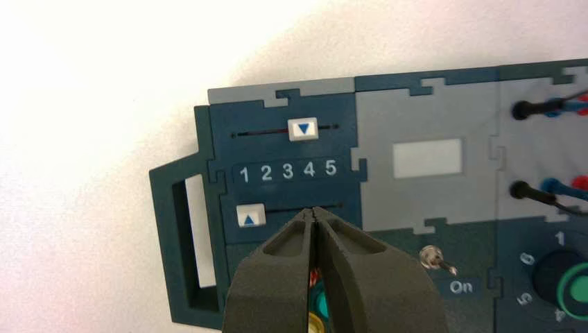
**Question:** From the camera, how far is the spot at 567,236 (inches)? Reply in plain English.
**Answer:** The depth is 8.7 inches.

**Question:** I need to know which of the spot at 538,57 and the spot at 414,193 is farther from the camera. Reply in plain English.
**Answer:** It's the spot at 538,57.

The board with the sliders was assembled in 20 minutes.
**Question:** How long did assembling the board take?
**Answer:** 20 minutes.

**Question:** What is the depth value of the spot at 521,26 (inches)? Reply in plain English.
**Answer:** Roughly 11.1 inches from the viewpoint.

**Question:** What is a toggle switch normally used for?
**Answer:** It is used to turn something on or off.

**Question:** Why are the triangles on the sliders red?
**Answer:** They aren't red; they're blue.

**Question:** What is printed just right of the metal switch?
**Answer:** The word "On".

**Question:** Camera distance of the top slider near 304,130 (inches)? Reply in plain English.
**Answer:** It's roughly 7.8 inches from the lens.

